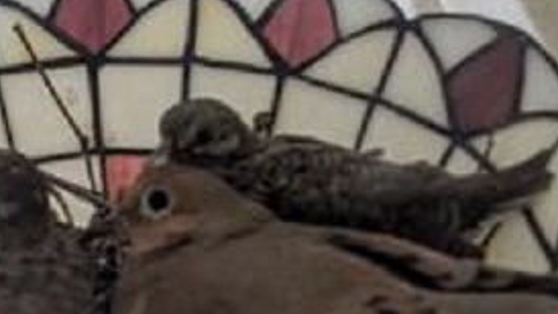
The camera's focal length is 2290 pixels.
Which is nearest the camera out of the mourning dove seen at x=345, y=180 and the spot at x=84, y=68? The mourning dove seen at x=345, y=180 is nearer the lens.
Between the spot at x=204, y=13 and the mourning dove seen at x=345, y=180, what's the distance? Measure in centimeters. My estimate is 19.6 cm.
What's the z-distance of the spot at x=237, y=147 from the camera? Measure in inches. 36.3 in from the camera.
